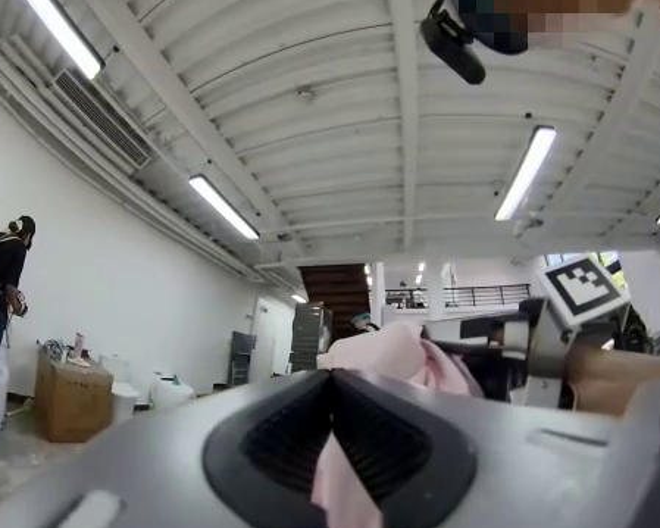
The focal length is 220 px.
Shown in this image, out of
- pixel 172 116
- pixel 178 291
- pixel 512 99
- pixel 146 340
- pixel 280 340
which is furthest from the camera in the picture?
pixel 280 340

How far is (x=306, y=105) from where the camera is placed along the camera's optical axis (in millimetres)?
1512

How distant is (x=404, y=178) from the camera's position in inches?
76.77

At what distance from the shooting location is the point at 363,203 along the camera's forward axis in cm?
259.6

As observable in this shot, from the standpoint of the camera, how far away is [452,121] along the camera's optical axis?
146.7 cm

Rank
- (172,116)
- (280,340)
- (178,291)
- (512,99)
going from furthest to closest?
1. (280,340)
2. (178,291)
3. (172,116)
4. (512,99)

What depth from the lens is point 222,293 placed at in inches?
152.48

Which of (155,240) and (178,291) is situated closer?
(155,240)

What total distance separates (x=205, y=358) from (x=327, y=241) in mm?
2838

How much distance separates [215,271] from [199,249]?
623mm

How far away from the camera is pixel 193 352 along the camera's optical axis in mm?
3071

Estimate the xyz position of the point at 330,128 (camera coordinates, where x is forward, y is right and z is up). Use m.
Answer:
(1.700, -0.004, 1.147)

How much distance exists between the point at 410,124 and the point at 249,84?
125.4 cm

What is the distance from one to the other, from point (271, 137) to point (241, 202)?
1.11 meters

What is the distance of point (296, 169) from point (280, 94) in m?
0.81

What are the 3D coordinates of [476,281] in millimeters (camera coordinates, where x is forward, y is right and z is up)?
(4220, 3156, -383)

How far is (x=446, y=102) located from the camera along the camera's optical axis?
1329mm

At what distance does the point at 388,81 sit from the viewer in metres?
1.27

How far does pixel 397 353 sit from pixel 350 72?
69.85 inches

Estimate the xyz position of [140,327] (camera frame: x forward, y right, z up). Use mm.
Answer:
(2294, -2440, -814)

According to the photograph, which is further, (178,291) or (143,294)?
(178,291)

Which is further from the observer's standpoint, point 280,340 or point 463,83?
point 280,340

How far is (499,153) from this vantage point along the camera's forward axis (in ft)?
5.37
